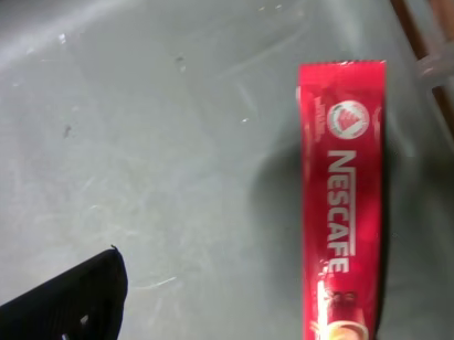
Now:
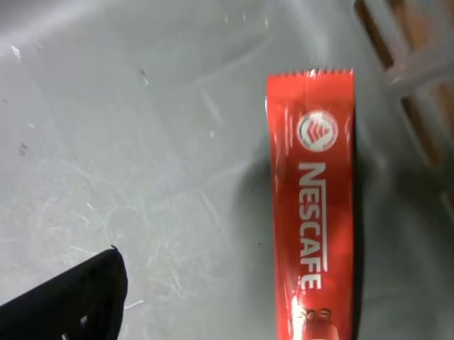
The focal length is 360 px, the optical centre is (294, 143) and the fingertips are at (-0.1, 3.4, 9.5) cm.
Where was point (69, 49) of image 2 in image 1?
[110, 35]
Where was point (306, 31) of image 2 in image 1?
[338, 21]
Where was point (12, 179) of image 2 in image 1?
[57, 159]
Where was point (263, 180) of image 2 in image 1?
[292, 166]
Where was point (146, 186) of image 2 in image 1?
[180, 169]
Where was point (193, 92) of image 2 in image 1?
[227, 80]
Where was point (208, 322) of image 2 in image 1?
[236, 301]
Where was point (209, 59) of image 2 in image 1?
[243, 47]
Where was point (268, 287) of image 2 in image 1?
[294, 270]
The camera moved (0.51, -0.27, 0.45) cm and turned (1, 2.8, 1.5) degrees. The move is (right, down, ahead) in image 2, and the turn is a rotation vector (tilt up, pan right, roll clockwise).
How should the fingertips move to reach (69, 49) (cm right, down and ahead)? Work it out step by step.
Match in image 1: (110, 35)
Lens distortion: small, but the point shifts too little to triangulate reliably
Depth ≈ 15.4 cm
Right of the camera ≈ -9.8 cm
Down from the camera ≈ -4.1 cm
Offset = (right, down, depth) - fingertips = (-9.8, -4.1, 15.4) - (-0.1, 3.4, 9.5) = (-9.7, -7.5, 5.9) cm
Between the fingers? no
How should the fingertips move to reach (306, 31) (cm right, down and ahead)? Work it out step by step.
Match in image 1: (338, 21)
Lens distortion: small
With the camera's turn undone = (338, 21) rotated by (-1, -2.8, -1.5) degrees = (317, 28)
Shift in x = 317 - 306 = 11 px
Pixels from centre = 317 - 294 = 23 px
Depth = (focal length × move right - pixels from centre × move ahead) / shift = (360 × 0.51 - 23 × 0.45) / 11 = (183.6 - 10.35) / 11 = 173.25 / 11 = 15.8 cm
Right of the camera = (x - centre x) × depth / focal length = (306 - 294) × 15.8 / 360 = 0.5 cm
Down from the camera = (y - centre y) × depth / focal length = (31 - 143) × 15.8 / 360 = -4.9 cm
Offset = (right, down, depth) - fingertips = (0.5, -4.9, 15.8) - (-0.1, 3.4, 9.5) = (0.6, -8.3, 6.3) cm
Between the fingers? no
